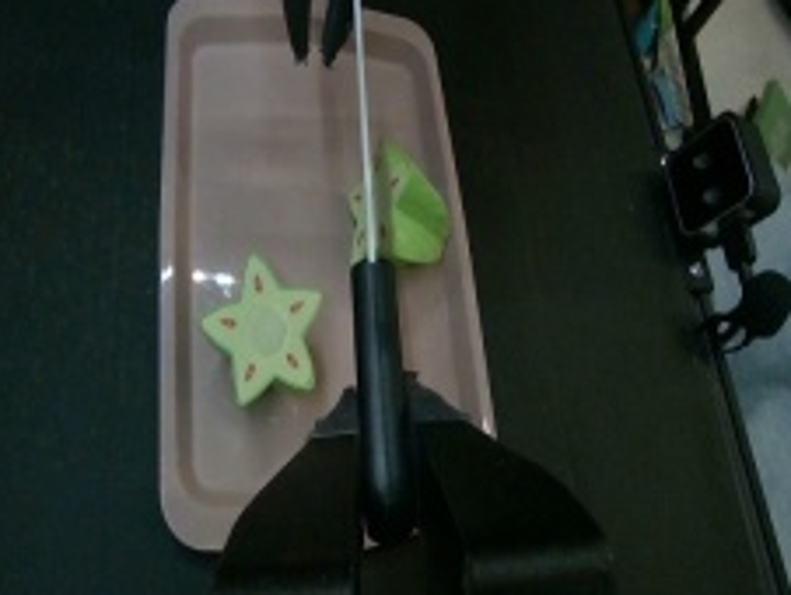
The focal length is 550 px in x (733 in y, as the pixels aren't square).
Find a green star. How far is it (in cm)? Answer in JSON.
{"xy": [267, 330], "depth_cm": 22.4}
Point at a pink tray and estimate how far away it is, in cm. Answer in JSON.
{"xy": [204, 85], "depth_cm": 28.3}
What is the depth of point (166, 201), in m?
0.25
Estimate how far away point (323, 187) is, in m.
0.28
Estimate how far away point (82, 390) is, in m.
0.23
